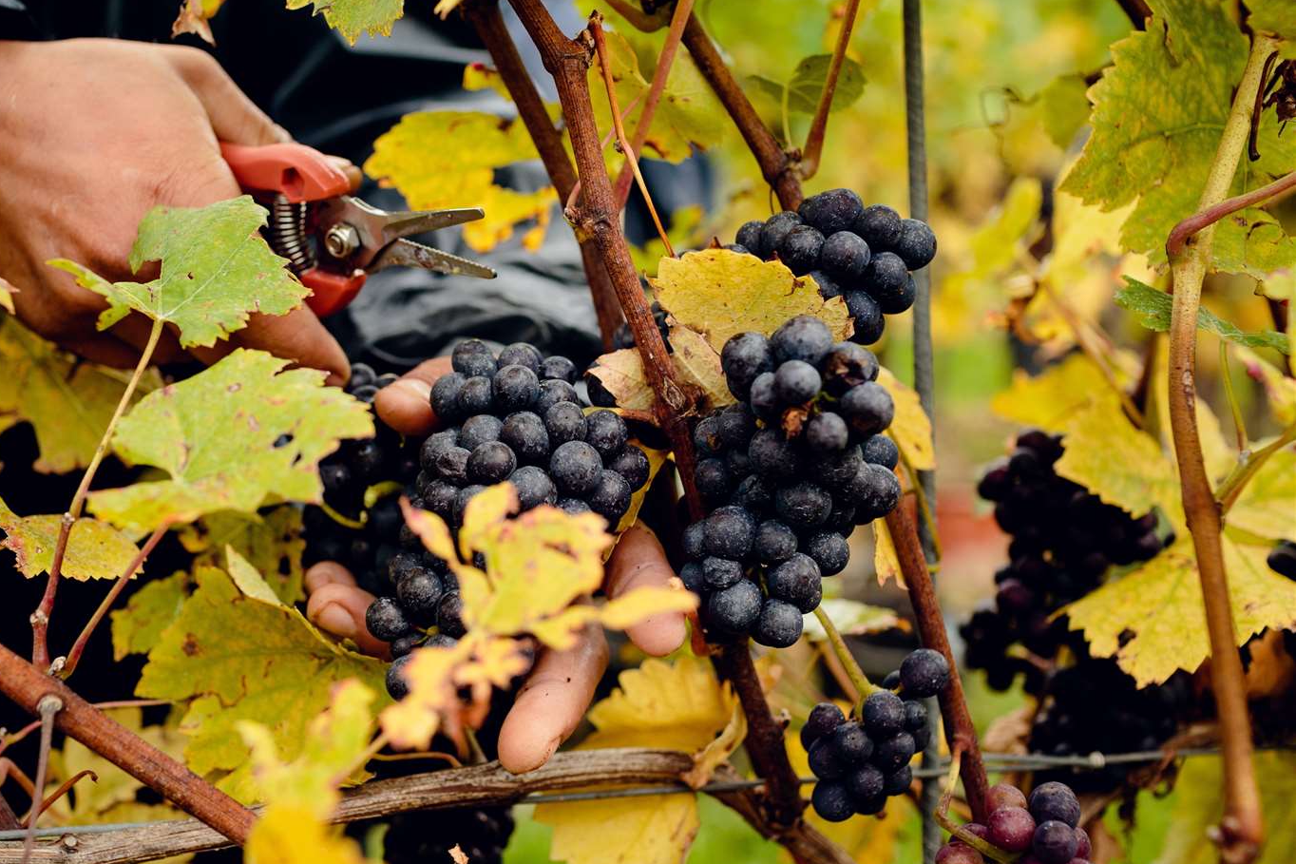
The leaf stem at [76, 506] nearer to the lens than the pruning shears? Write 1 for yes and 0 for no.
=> 1
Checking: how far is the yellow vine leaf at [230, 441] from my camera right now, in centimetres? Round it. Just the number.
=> 33
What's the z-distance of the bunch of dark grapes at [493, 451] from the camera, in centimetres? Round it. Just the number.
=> 37
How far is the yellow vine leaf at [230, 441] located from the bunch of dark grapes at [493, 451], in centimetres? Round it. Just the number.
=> 7
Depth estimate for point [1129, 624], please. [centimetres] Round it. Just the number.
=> 47
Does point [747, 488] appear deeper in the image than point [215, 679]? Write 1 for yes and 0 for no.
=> 0
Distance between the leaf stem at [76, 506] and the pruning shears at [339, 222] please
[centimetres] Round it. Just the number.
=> 16
